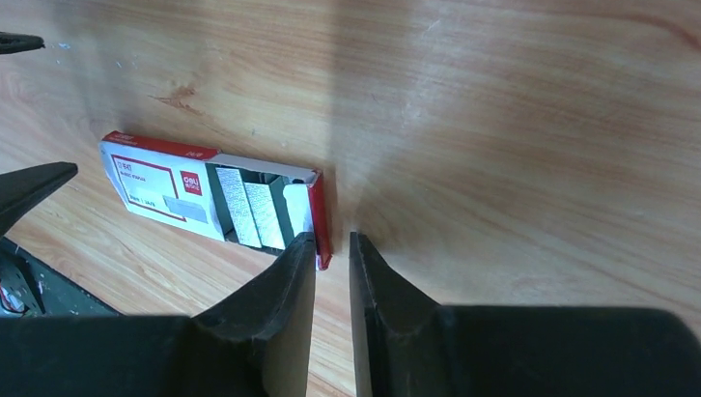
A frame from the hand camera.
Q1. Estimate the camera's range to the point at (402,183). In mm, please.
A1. 131

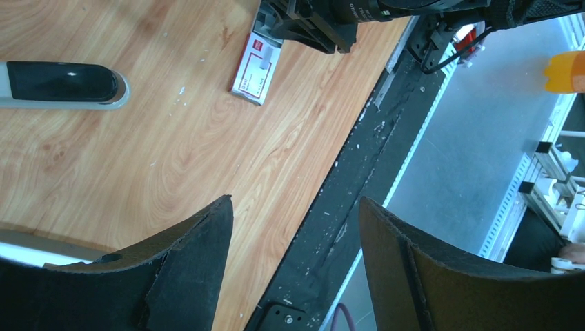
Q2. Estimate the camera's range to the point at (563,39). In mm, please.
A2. 684

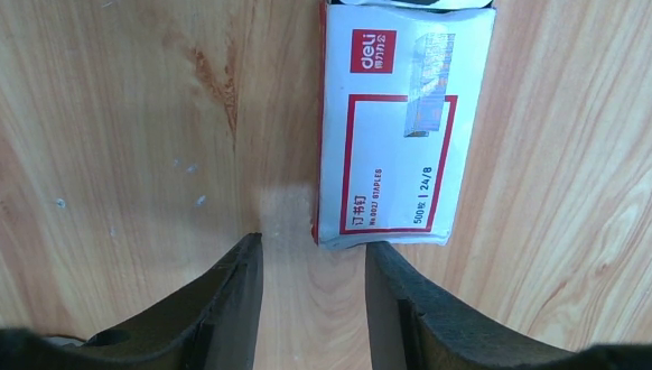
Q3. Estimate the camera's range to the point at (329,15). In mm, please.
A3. 107

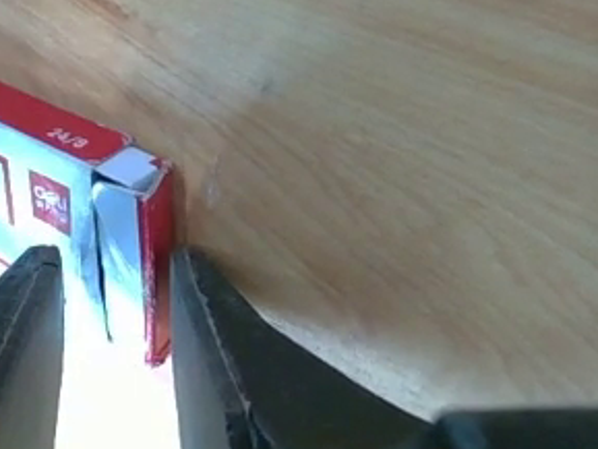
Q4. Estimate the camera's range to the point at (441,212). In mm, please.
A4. 116

